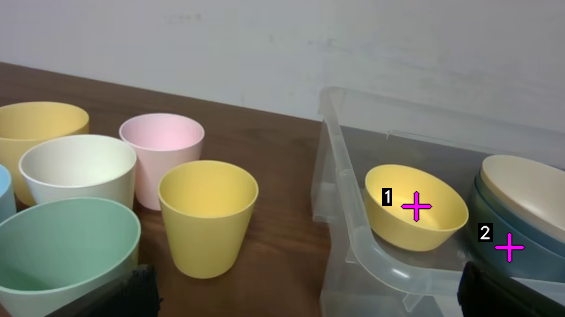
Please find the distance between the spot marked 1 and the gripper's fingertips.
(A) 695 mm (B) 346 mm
(B)
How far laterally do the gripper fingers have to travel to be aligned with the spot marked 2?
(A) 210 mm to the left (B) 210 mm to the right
(B)
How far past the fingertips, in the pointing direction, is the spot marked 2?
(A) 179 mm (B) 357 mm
(A)
